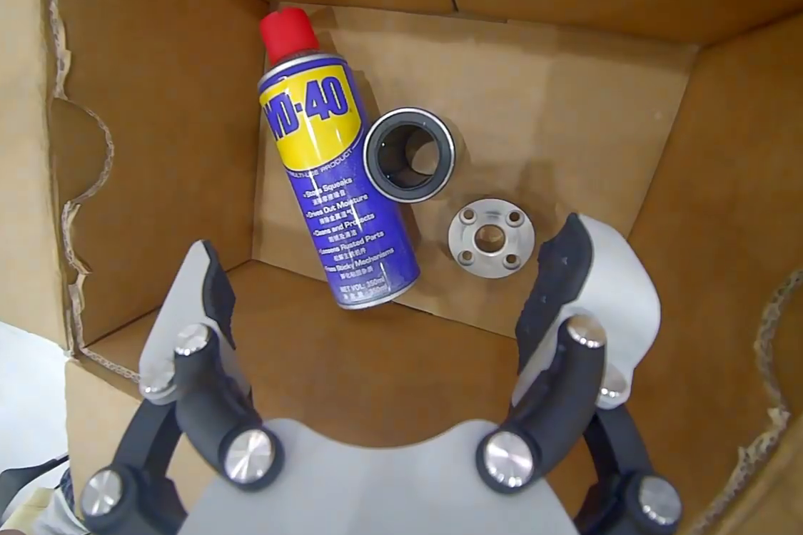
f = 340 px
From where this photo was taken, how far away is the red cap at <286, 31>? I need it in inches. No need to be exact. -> 8in
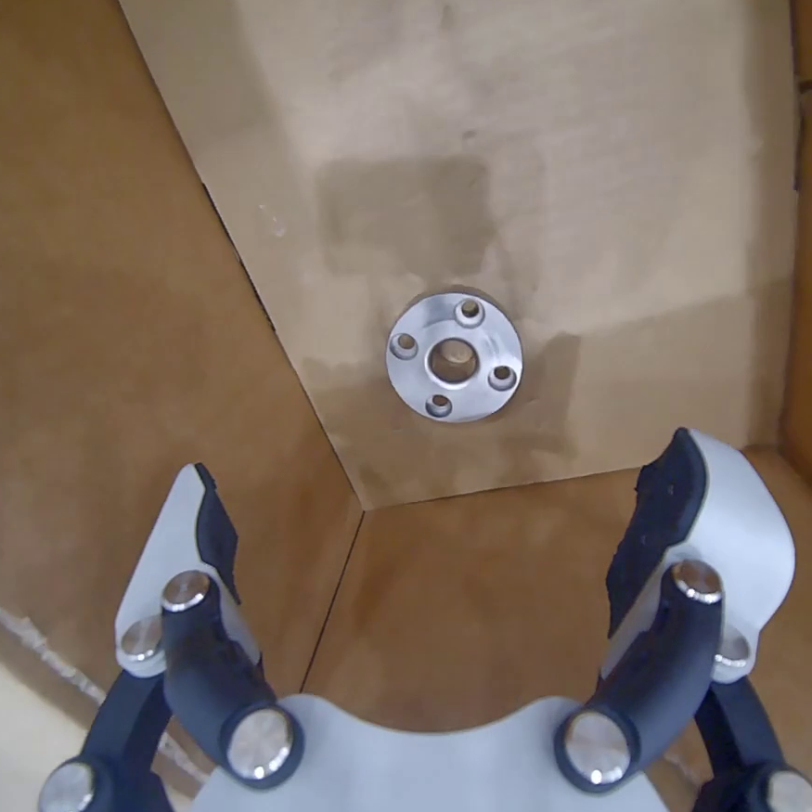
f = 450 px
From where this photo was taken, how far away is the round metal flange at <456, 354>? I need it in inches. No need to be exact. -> 7in
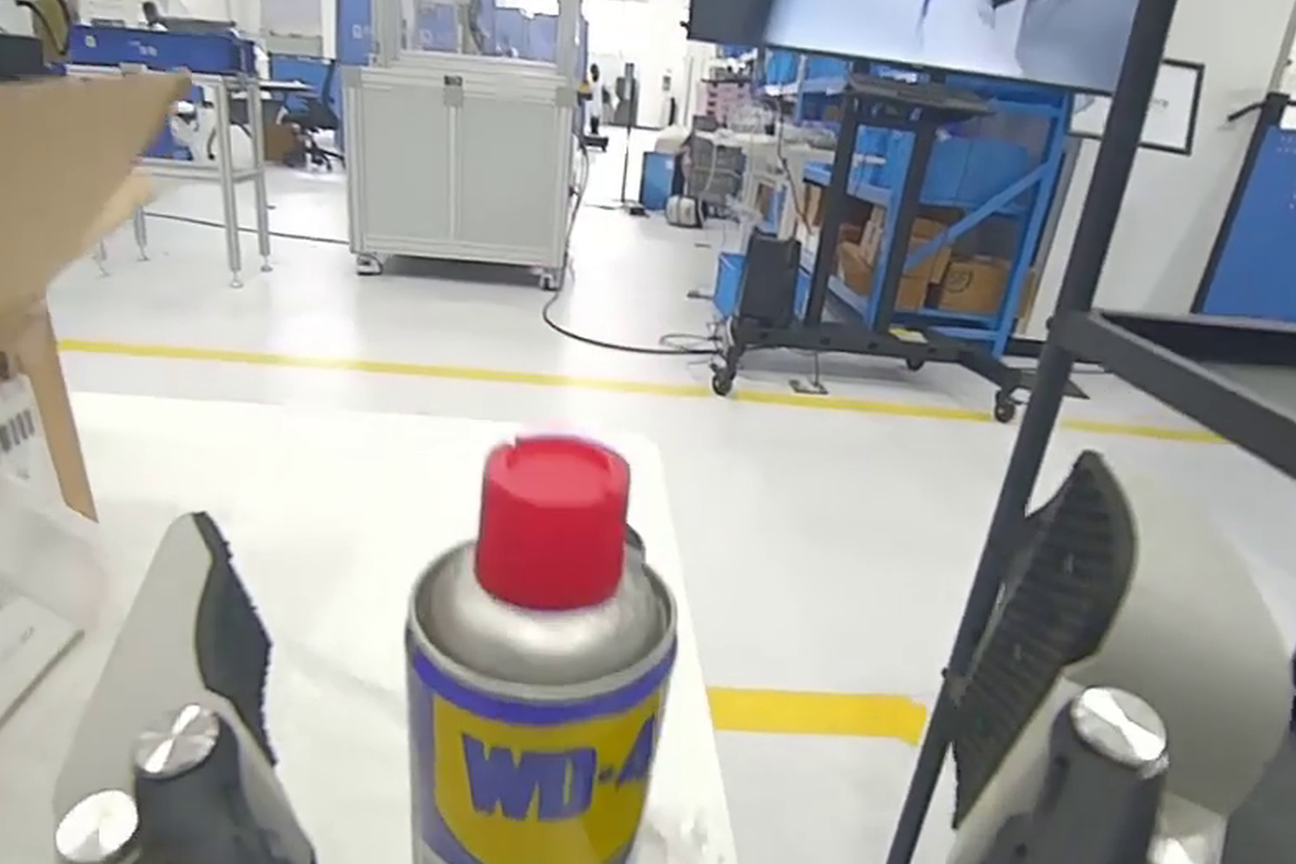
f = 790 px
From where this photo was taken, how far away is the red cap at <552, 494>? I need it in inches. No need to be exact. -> 6in
